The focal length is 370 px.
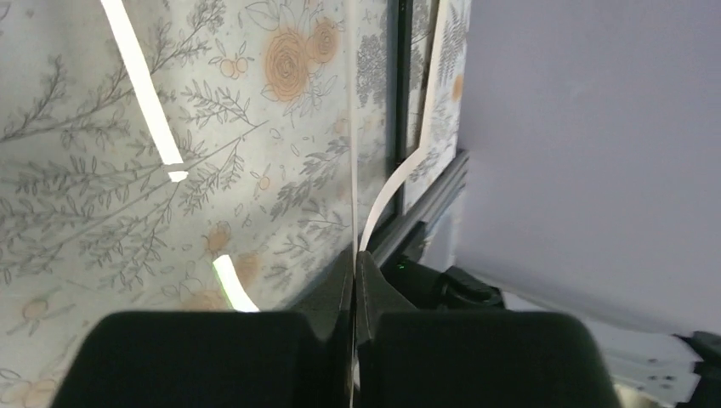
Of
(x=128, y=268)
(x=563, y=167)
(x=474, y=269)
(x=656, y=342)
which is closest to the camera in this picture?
(x=128, y=268)

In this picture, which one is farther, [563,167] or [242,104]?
[563,167]

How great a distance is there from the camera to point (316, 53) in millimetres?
255

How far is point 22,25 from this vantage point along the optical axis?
124mm

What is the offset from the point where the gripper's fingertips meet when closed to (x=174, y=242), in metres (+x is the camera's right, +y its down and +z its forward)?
(-0.100, 0.000, 0.050)

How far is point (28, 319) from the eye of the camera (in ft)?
0.489

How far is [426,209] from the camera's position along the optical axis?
1.828ft

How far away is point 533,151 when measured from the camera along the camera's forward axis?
0.624 meters

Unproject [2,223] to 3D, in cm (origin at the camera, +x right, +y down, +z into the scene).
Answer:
(-13.3, 0.6, 13.4)

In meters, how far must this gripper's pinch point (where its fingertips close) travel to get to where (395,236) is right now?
0.334

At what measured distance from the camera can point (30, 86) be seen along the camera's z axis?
13.0 centimetres

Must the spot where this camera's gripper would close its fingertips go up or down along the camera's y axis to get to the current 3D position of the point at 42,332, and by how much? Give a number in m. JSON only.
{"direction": "down", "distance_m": 0.035}

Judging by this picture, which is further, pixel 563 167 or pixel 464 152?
pixel 464 152

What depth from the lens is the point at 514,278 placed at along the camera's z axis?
782mm

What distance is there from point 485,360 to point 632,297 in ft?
2.657

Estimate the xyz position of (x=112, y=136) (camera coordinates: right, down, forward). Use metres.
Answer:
(-0.108, -0.031, 0.157)

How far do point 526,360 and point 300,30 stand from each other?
24.8 centimetres

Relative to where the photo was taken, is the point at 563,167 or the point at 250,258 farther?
the point at 563,167

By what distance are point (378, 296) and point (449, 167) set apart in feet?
1.885

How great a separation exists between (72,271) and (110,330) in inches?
6.47

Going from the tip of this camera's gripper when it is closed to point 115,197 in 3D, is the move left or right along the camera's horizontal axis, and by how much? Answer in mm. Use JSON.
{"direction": "left", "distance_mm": 111}

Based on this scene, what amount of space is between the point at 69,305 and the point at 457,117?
0.532 meters

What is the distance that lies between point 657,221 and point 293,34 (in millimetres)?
631

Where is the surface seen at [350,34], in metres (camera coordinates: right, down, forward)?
(-0.009, -0.135, 0.283)

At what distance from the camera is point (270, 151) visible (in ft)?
0.797

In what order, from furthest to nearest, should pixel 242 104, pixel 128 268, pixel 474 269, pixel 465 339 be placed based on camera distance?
pixel 474 269
pixel 242 104
pixel 128 268
pixel 465 339

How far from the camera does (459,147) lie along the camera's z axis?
692 millimetres
